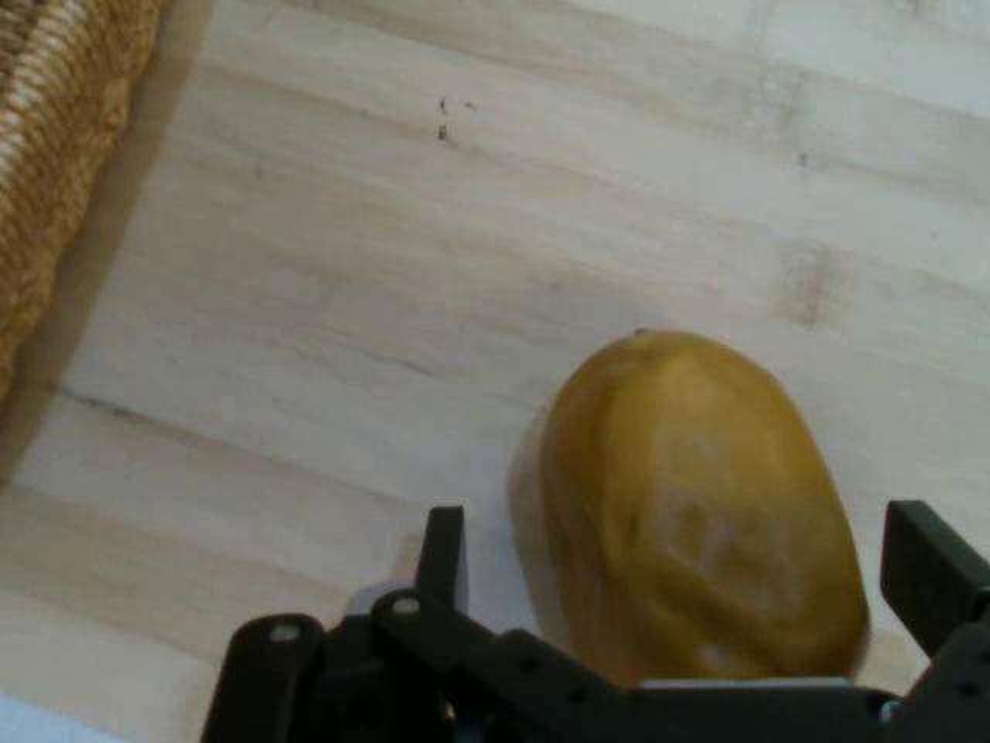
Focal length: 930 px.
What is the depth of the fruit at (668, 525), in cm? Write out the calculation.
Actual size ~ 5.8 cm
Edges: (549, 559), (832, 479)
Size in the image = sqrt((832 - 549)**2 + (559 - 479)**2) = 294 px
Distance = focal length * actual size / size in the image = 930 * 5.8 / 294 = 18.3 cm
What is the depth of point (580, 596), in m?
0.181
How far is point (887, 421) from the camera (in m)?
0.225
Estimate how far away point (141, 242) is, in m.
0.237
